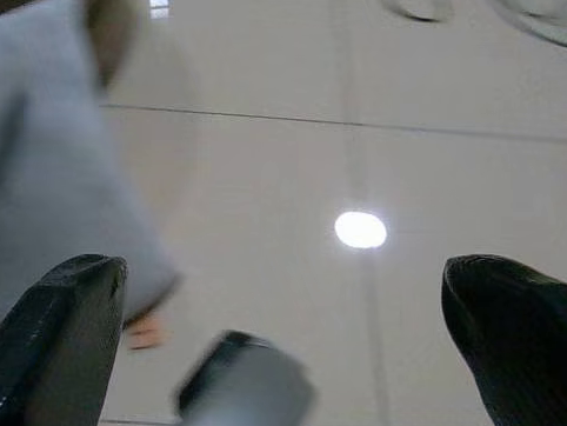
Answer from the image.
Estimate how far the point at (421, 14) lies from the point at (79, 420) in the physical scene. 123.4cm
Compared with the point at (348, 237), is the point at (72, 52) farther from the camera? no
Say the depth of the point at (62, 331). 6.6cm
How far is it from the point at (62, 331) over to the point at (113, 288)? 2.8cm
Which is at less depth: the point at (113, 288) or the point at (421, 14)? the point at (113, 288)
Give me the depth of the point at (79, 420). 7.1cm
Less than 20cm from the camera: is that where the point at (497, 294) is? yes
